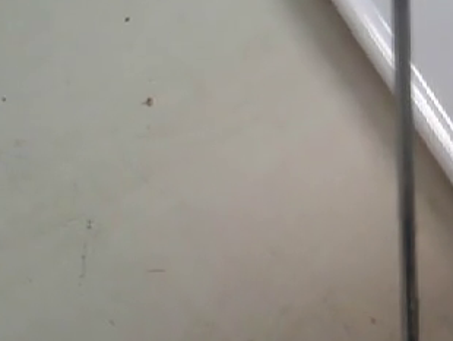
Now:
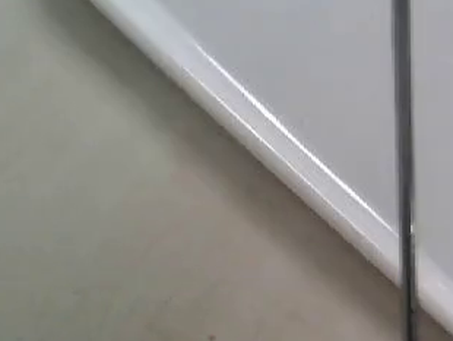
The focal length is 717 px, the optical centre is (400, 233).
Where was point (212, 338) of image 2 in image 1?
[373, 319]
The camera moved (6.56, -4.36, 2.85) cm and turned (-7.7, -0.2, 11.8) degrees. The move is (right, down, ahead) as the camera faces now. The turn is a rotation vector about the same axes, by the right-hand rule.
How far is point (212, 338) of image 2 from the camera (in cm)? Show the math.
In image 1: (373, 319)
Lens distortion: small
With the camera's turn undone = (373, 319) rotated by (7.7, 0.2, -11.8) degrees = (384, 226)
Disparity in x = 384 − 212 = 172 px
Pixels from centre = 384 − 400 = -16 px
Depth = (focal length × move right − pixels from centre × move ahead) / disparity = (717 × 6.56 − (-16) × 2.85) / 172 = (4703.52 − (-45.6)) / 172 = 4749.12 / 172 = 27.6 cm
